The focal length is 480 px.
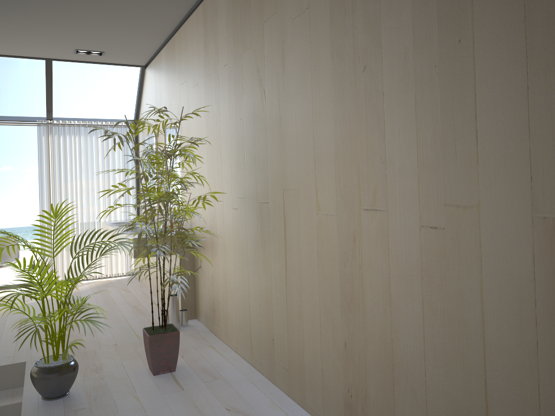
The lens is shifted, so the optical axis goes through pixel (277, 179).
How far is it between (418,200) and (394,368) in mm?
682

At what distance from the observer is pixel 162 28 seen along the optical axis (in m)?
4.68

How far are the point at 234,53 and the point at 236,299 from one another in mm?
1730

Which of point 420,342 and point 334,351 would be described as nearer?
point 420,342

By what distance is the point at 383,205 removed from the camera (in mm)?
1918

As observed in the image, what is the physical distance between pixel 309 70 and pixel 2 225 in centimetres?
1531

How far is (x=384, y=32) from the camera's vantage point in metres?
1.89

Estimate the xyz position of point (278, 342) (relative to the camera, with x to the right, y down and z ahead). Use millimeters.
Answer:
(5, 961, 2820)

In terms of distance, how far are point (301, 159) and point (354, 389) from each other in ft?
3.71

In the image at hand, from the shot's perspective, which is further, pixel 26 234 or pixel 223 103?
pixel 26 234

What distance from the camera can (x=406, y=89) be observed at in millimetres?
1782

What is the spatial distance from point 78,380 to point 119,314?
1.58m

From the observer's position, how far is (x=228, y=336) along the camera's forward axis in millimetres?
3577

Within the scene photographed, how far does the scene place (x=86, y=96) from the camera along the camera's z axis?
52.0 feet

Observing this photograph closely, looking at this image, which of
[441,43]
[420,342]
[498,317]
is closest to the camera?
[498,317]

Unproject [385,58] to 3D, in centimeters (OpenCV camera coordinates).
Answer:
(42, -47, 189)

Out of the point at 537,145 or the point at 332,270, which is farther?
the point at 332,270

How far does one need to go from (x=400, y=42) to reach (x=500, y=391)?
123 centimetres

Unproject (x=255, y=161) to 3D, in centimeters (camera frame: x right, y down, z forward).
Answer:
(-14, -11, 305)

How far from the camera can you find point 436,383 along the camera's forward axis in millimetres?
1683

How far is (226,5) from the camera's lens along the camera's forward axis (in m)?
3.45

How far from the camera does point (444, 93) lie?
161 cm

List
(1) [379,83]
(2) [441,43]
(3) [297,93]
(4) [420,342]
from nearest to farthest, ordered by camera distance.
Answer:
(2) [441,43], (4) [420,342], (1) [379,83], (3) [297,93]
